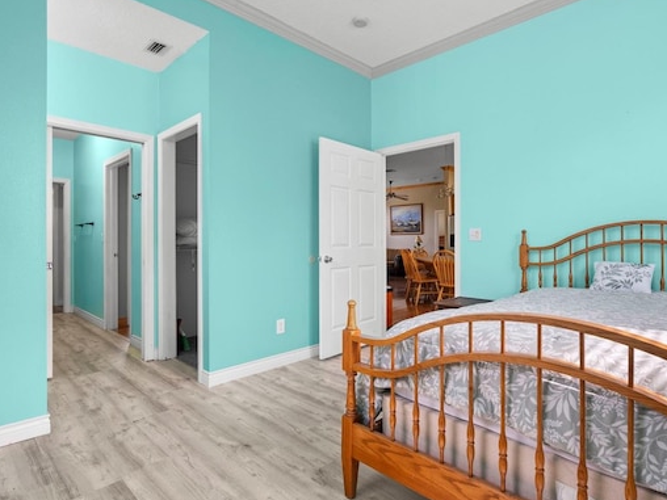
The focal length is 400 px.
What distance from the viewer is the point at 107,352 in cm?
399

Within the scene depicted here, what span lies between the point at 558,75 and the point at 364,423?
9.39 feet

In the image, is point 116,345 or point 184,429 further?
point 116,345

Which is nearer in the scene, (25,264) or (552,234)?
(25,264)

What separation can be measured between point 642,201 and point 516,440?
7.22ft

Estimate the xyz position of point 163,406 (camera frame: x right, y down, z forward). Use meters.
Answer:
(-1.10, 1.02, 2.71)

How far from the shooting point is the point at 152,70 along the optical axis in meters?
3.71

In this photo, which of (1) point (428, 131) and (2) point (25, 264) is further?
(1) point (428, 131)

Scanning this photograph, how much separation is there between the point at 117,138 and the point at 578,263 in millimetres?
3903

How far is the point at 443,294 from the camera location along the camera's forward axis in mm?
6197

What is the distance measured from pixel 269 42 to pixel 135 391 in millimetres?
2933

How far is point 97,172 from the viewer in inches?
201

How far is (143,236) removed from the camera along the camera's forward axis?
3717mm

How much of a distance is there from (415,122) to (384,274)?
1578mm

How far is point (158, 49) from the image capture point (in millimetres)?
3340

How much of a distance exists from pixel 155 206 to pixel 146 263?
1.68 ft

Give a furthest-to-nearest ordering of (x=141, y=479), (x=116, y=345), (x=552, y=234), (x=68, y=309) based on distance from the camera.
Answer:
1. (x=68, y=309)
2. (x=116, y=345)
3. (x=552, y=234)
4. (x=141, y=479)

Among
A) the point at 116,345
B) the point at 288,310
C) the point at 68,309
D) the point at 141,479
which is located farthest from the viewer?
the point at 68,309

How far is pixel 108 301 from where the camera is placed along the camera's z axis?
492 cm

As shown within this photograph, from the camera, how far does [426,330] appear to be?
54.0 inches

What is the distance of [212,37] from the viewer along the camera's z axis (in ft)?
9.93

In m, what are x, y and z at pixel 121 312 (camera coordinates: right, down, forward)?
(-2.61, 0.78, 5.16)

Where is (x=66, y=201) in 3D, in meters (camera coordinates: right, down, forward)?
(-3.69, -0.68, 5.81)
